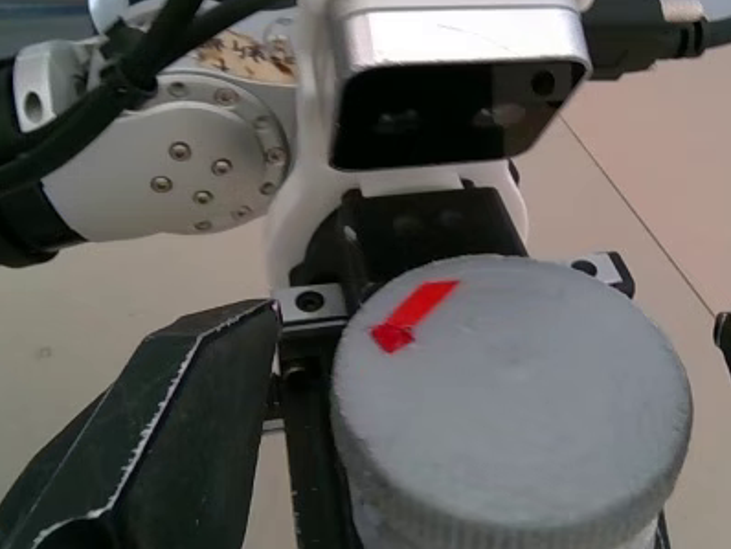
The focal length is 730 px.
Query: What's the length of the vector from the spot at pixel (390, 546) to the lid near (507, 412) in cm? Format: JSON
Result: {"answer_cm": 2.3}
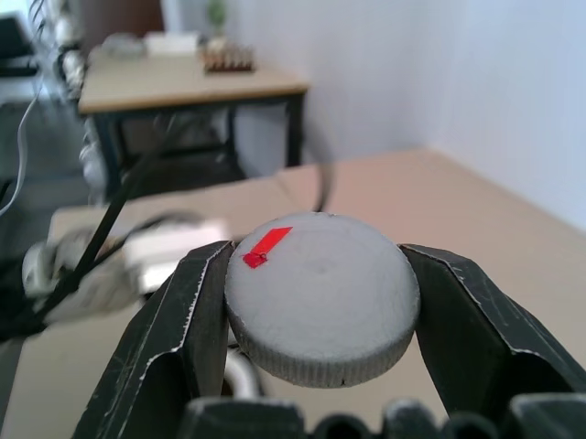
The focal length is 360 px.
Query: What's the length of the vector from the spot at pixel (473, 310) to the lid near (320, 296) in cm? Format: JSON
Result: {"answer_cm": 3.2}
